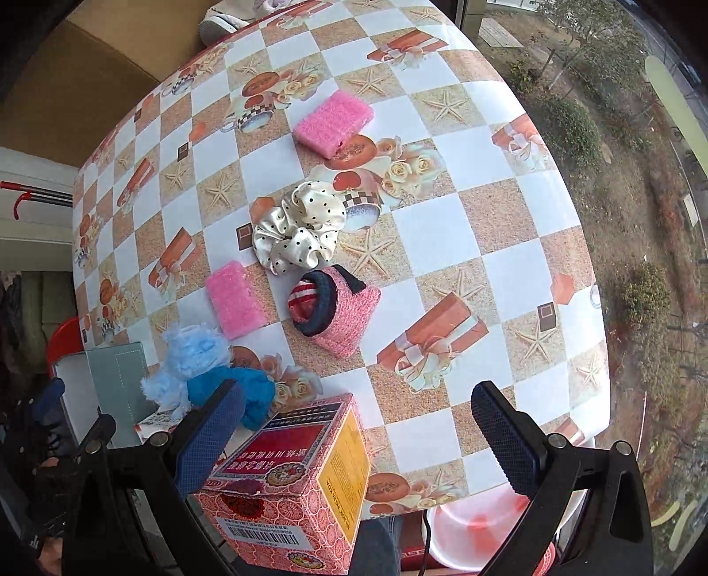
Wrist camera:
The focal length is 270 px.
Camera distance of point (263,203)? That's 25.3 centimeters.
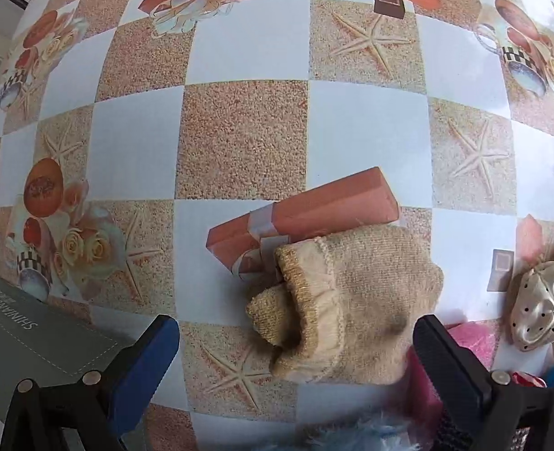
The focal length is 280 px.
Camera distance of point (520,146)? That's 11.9 centimeters.
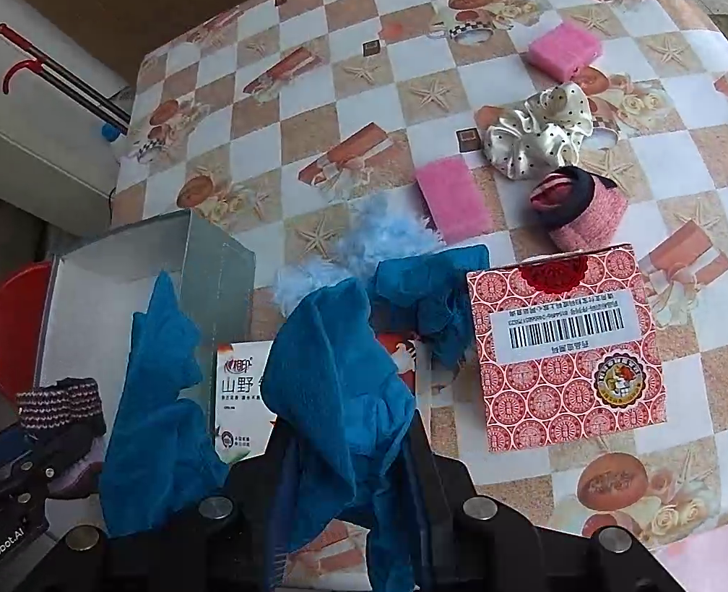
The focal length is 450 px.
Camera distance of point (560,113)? That's 30.3 centimeters.
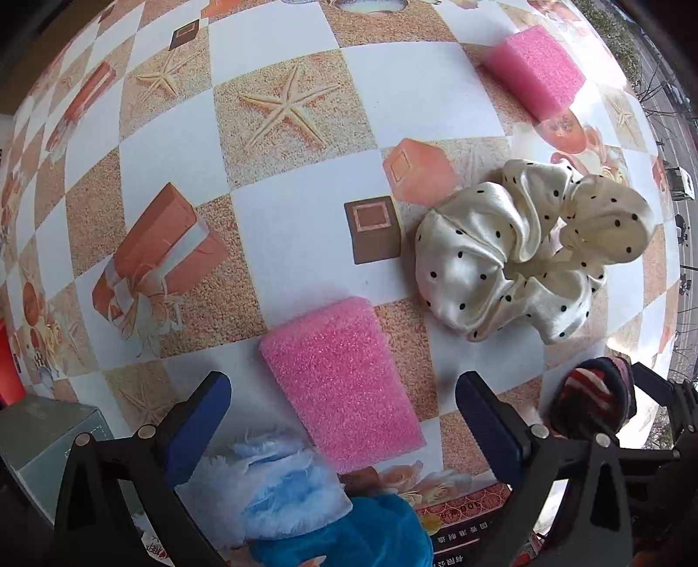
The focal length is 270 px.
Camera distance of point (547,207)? That's 7.4 centimeters.
